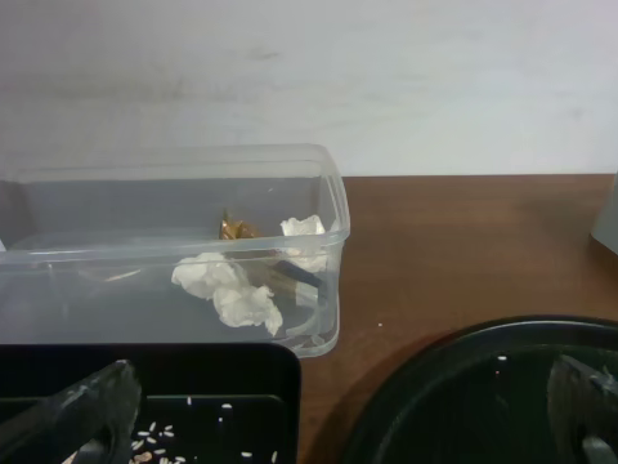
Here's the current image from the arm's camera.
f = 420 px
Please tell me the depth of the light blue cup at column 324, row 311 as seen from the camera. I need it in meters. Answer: Can't see any light blue cup.
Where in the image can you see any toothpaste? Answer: No toothpaste in view.
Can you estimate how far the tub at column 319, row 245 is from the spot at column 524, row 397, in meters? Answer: 0.179 m.
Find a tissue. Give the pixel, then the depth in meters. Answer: column 233, row 295, 0.299 m
